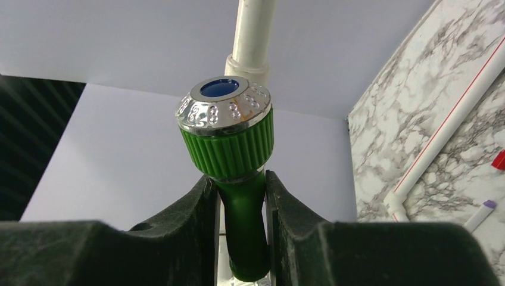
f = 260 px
* **fingertips to the knob located at (225, 104):** 65 mm
